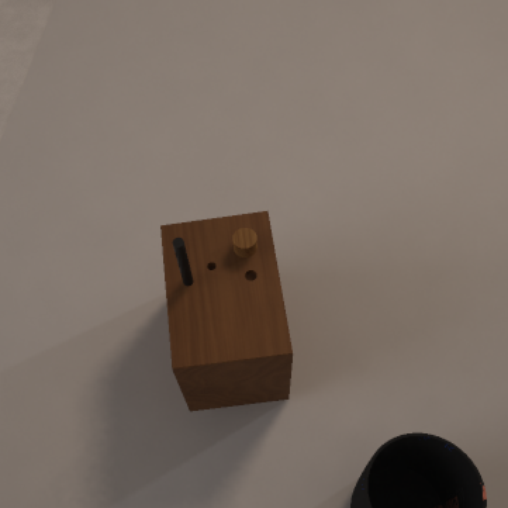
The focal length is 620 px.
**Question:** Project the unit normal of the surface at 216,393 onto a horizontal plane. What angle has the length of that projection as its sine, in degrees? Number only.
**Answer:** 90

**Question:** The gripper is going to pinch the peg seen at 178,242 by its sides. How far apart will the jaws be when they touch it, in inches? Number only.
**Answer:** 0.2

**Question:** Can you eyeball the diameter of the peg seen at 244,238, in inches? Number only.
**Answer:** 0.5

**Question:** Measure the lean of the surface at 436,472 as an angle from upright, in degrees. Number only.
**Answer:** 2

